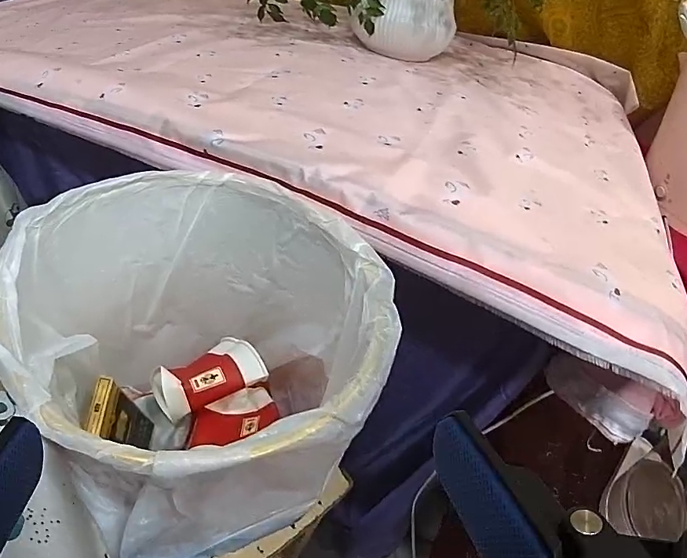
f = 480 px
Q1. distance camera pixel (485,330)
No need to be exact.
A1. 0.53 m

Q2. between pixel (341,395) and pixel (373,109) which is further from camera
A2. pixel (373,109)

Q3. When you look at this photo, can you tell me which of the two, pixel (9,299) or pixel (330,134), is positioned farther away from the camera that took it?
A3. pixel (330,134)

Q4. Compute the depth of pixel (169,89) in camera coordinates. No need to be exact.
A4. 0.43 m

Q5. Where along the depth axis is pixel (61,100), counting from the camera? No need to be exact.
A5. 0.41 m

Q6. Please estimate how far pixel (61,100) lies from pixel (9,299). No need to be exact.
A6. 0.27 m

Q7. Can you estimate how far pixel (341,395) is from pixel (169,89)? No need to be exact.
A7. 0.35 m

